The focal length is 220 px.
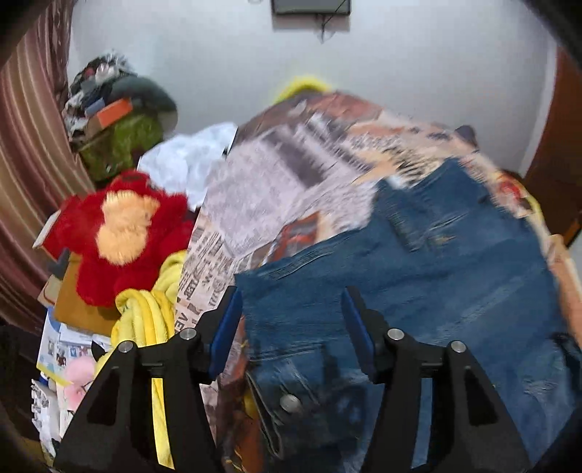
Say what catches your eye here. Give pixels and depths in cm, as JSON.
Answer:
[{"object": "red plush toy", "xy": [120, 233], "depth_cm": 30.1}, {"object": "blue denim jacket", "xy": [418, 277], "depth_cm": 22.4}, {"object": "yellow towel", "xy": [146, 320], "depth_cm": 22.0}, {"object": "printed blanket", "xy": [291, 171], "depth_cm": 41.5}]

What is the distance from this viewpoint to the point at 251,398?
0.665ft

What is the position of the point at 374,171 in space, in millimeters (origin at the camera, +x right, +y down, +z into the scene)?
(153, -116, 385)

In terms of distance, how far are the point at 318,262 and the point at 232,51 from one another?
4.354 ft

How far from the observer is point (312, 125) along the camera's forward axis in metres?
0.488

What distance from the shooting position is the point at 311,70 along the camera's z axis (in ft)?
3.398

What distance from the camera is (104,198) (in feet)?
1.055

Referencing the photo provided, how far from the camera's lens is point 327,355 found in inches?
7.73

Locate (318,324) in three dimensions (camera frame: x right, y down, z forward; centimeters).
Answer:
(2.7, 9.3, 21.7)

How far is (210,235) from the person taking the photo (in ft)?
1.077

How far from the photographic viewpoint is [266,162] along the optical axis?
42.5 centimetres

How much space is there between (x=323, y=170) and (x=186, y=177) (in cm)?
31.9

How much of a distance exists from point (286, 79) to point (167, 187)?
1.014 meters

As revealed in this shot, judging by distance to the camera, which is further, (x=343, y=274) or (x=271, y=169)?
(x=271, y=169)

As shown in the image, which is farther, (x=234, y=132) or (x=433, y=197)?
(x=234, y=132)

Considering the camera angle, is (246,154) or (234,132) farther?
(234,132)

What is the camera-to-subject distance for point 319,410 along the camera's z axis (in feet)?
0.522

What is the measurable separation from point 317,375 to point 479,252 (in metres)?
0.243
